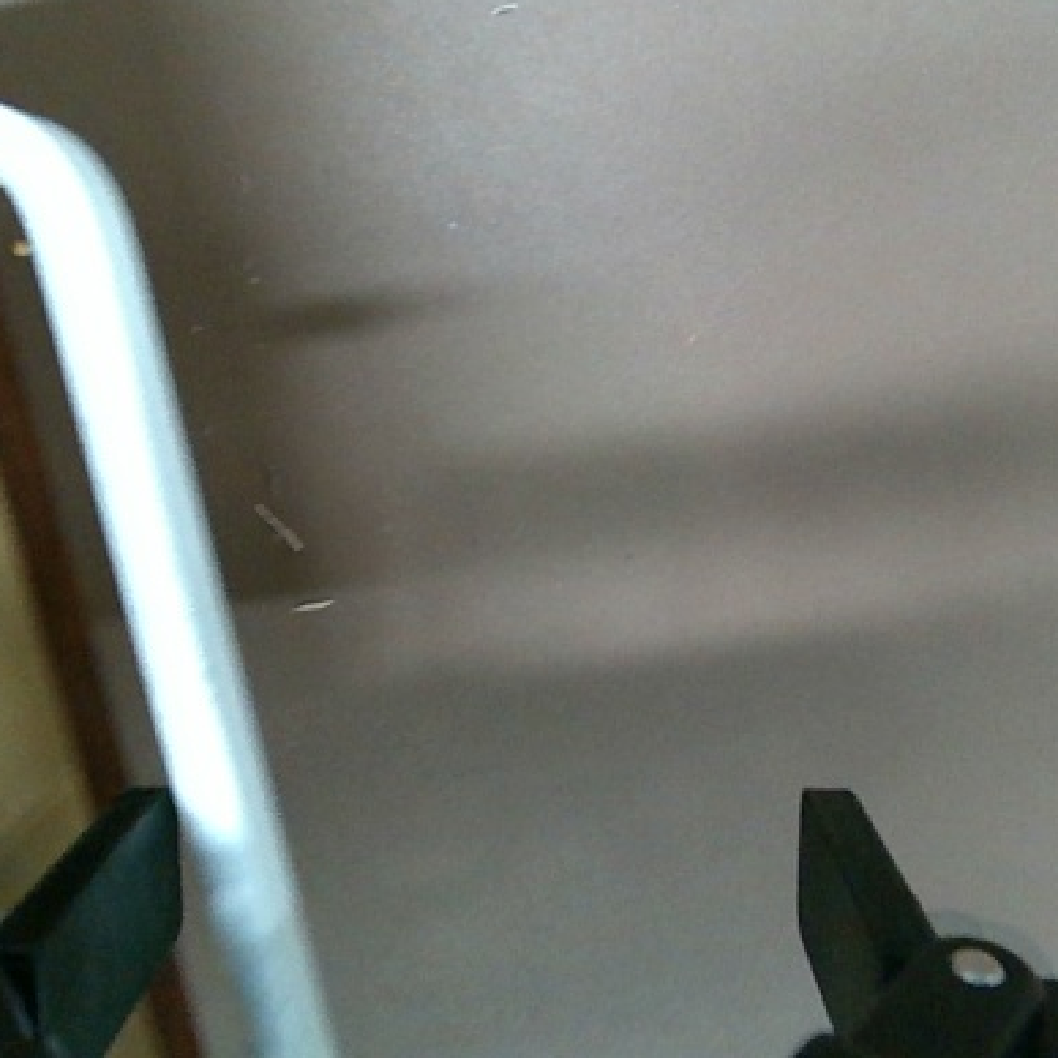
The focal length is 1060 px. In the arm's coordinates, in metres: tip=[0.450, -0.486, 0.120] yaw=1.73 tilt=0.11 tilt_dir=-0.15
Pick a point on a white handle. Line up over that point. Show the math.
White handle: at (66, 197)
Spot straight below the gripper: (534, 554)
Error right in the image ≈ -0.055 m
Error up in the image ≈ 0.095 m
Image right, in the arm's axes = (cos(yaw), sin(yaw)) = (cos(1.73), sin(1.73)) = (-0.159, 0.987)
Image up, in the arm's axes = (-sin(yaw), cos(yaw)) = (-0.987, -0.159)
Move = error right × image right + error up × image up = -0.055 × (-0.159, 0.987) + 0.095 × (-0.987, -0.159) = (-0.085, -0.069) m
Goal = tip + move = (0.450, -0.486) + (-0.085, -0.069) = (0.365, -0.555) m
Distance to move = √((-0.085)² + (-0.069)²) = 0.109 m
Lined up before moving (within 0.02 m)? 0.109 ≥ 0.02, so no
